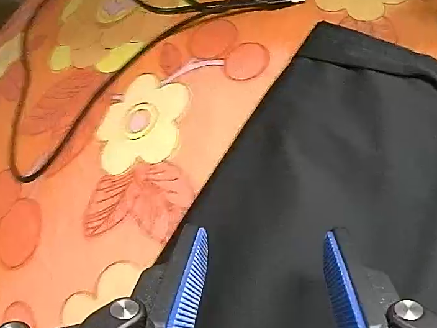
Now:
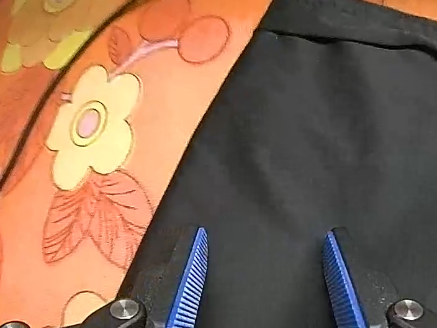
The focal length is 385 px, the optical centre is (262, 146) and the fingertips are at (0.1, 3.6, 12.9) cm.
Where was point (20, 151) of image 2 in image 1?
[68, 140]
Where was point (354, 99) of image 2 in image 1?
[369, 113]
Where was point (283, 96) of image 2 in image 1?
[310, 110]
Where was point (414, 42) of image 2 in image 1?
[418, 73]
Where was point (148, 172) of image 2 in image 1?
[192, 165]
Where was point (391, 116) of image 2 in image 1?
[396, 130]
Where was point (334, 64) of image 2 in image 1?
[355, 85]
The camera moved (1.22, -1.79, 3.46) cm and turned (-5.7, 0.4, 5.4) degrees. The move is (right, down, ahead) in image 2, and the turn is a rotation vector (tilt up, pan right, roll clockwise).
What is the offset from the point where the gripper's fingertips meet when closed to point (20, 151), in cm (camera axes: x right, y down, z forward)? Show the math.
Same point in image 1: (68, 140)
Lens distortion: too large to triangulate
Estimated depth ≈ 19.4 cm
Right of the camera ≈ -14.2 cm
Down from the camera ≈ 0.3 cm
Offset = (right, down, depth) − fingertips = (-14.2, 0.3, 19.4) − (0.1, 3.6, 12.9) = (-14.3, -3.3, 6.5) cm
Between the fingers? no
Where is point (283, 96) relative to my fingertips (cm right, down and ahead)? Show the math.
Same point in image 1: (310, 110)
Lens distortion: small
With the camera's turn undone = (310, 110) rotated by (5.7, -0.4, -5.4) degrees = (303, 67)
Disparity in y = 67 − 96 = -29 px
Pixels from centre = 67 − 146 = -79 px
Depth = (focal length × move down − pixels from centre × move ahead) / disparity = (385 × (-1.79) − (-79) × 3.46) / (-29) = (-689.15 − (-273.34)) / (-29) = -415.81 / (-29) = 14.3 cm
Right of the camera = (x − centre x) × depth / focal length = (283 − 262) × 14.3 / 385 = 0.8 cm
Down from the camera = (y − centre y) × depth / focal length = (96 − 146) × 14.3 / 385 = -1.9 cm
Offset = (right, down, depth) − fingertips = (0.8, -1.9, 14.3) − (0.1, 3.6, 12.9) = (0.7, -5.5, 1.4) cm
Between the fingers? no
